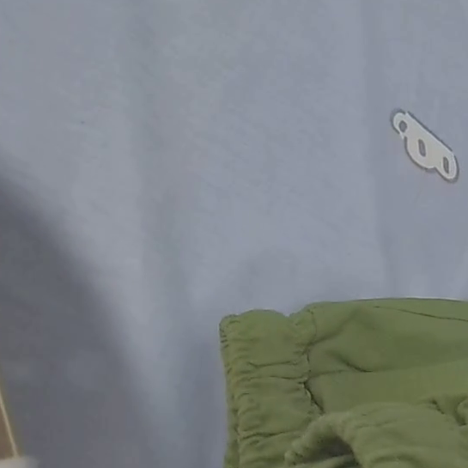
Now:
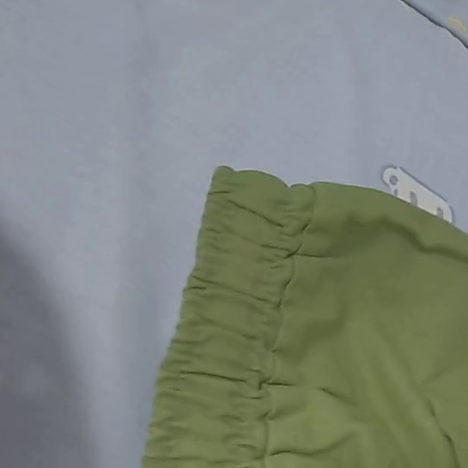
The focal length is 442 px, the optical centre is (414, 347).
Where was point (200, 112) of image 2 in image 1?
[207, 45]
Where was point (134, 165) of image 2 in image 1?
[142, 109]
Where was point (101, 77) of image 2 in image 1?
[95, 2]
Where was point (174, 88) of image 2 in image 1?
[177, 17]
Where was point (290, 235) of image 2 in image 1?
moved
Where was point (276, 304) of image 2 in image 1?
moved
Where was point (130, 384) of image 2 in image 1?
[165, 360]
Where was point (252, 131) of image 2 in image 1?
[263, 70]
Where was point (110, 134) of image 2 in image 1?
[111, 72]
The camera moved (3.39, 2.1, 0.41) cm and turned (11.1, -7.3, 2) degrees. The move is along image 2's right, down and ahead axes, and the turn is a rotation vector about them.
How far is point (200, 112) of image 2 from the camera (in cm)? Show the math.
Match in image 1: (207, 45)
Lens distortion: too large to triangulate
Estimated depth ≈ 19.4 cm
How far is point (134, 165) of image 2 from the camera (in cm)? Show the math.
Match in image 1: (142, 109)
Lens distortion: too large to triangulate
Estimated depth ≈ 16.4 cm
